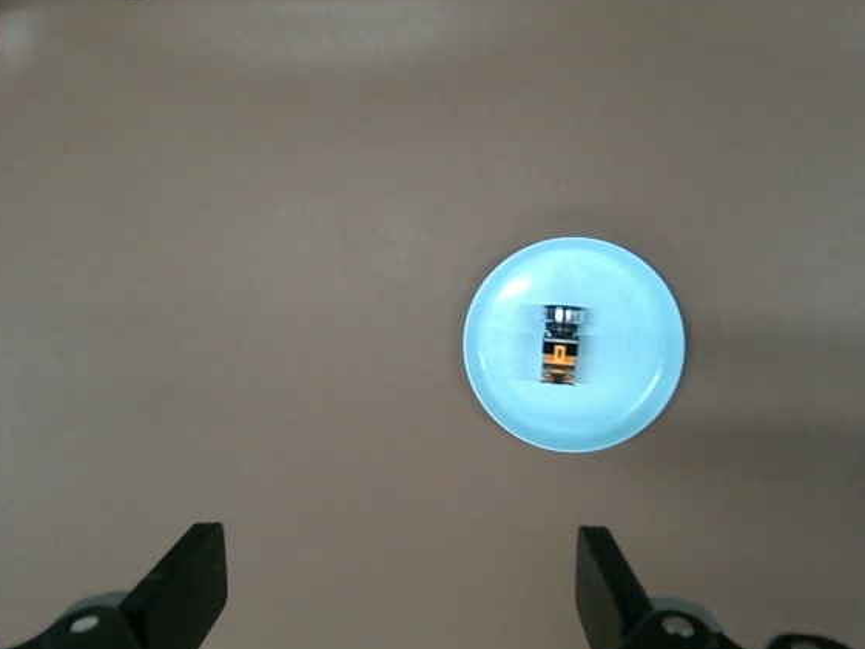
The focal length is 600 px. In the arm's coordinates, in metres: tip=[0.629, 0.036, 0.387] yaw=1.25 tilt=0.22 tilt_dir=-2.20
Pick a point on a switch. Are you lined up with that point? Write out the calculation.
Switch: at (565, 344)
Going straight down, the gripper lands at: (517, 392)
Error right in the picture ≈ 0.043 m
Error up in the picture ≈ 0.044 m
Picture right, in the arm's axes = (cos(yaw), sin(yaw)) = (cos(1.25), sin(1.25)) = (0.315, 0.949)
Picture up, in the arm's axes = (-sin(yaw), cos(yaw)) = (-0.949, 0.315)
Move = error right × picture right + error up × picture up = 0.043 × (0.315, 0.949) + 0.044 × (-0.949, 0.315) = (-0.028, 0.055) m
New position = tip + move = (0.629, 0.036) + (-0.028, 0.055) = (0.601, 0.091) m
Distance to move = √((-0.028)² + 0.055²) = 0.062 m
Lined up (within 0.02 m)? 0.062 ≥ 0.02, so no
